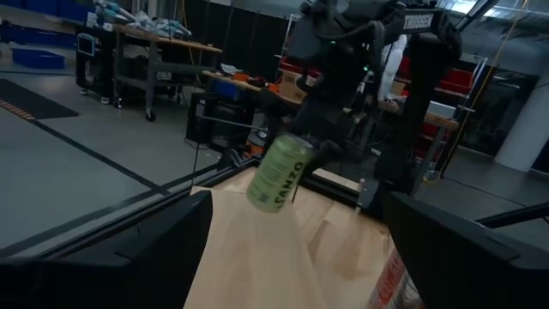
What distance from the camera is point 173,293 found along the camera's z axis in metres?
0.076

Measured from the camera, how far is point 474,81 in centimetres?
343.8

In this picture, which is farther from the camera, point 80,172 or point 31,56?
point 31,56

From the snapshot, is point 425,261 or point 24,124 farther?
point 24,124

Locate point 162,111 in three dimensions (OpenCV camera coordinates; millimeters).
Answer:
(-1682, -679, 4096)

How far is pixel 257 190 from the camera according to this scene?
0.434 metres

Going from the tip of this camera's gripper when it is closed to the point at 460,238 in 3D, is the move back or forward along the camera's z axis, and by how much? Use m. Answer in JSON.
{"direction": "back", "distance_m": 0.040}

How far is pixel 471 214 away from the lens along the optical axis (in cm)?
301.4

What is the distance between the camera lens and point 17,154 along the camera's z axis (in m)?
2.151

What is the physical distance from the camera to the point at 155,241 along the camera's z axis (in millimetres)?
66

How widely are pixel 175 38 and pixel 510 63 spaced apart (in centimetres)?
514.2

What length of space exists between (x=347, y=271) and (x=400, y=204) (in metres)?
0.437

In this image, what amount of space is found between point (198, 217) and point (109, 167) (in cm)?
259.3

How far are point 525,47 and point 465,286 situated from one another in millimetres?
5908

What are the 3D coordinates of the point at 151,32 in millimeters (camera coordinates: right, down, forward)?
(-1599, -1599, 3527)

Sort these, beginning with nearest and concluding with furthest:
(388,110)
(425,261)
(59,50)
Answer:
(425,261) → (388,110) → (59,50)

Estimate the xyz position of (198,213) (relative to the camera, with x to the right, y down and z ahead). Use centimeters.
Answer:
(-2.5, 1.8, 9.1)

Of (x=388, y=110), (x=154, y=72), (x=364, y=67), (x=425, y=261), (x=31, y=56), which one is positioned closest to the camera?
(x=425, y=261)

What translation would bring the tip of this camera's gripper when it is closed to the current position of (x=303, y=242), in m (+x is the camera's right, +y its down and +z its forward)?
(0.034, 0.121, 0.346)

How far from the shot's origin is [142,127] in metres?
3.279

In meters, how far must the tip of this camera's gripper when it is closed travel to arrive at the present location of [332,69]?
0.291

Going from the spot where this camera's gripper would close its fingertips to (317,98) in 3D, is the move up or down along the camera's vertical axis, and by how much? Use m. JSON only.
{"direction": "up", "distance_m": 0.102}

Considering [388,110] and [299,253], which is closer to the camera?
[299,253]

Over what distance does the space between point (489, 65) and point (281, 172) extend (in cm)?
455.1

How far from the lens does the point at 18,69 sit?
423.9 cm

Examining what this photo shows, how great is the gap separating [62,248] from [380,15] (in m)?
0.524

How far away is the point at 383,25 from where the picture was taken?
0.349 m
